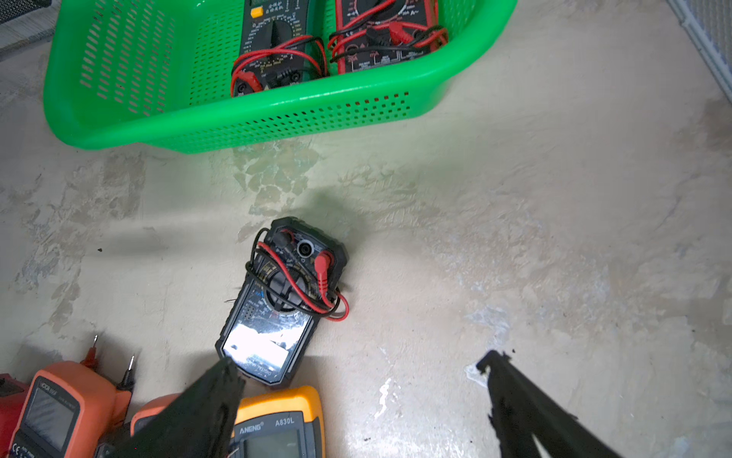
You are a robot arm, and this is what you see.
To get the yellow ANENG multimeter at pixel [278, 423] onto the black multimeter at pixel [278, 21], is the required image direction down or up?
up
In the image, should the yellow ANENG multimeter at pixel [278, 423] move up or down to reach the green basket at pixel [138, 77]?
up
Tell me: which way should the gripper move sideways to avoid the green basket at pixel [138, 77], left or right?
right
compared to the yellow ANENG multimeter at pixel [278, 423], is the green basket at pixel [138, 77] farther from or closer to the camera?
farther
Left or right: which lateral move takes the gripper toward the yellow ANENG multimeter at pixel [278, 423]?
left
Which horizontal direction does the green basket at pixel [138, 77] take toward the black multimeter at pixel [278, 21] in this image, right or left?
right
